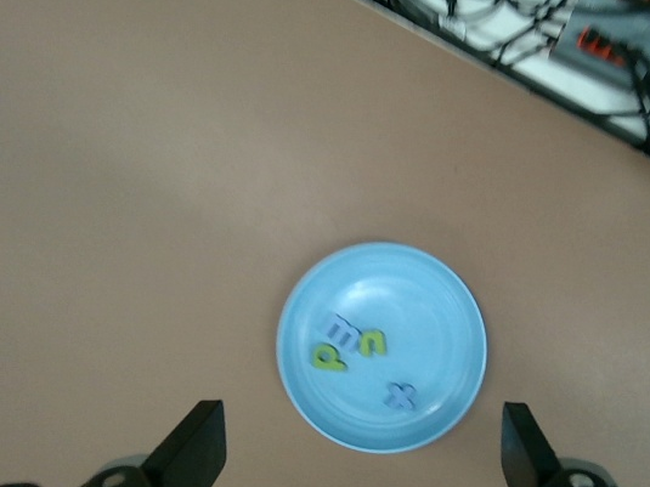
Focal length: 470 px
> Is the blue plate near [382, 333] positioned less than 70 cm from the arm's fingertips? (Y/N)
Y
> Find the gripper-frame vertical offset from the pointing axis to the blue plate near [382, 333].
4.6 cm down
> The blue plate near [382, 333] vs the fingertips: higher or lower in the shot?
higher
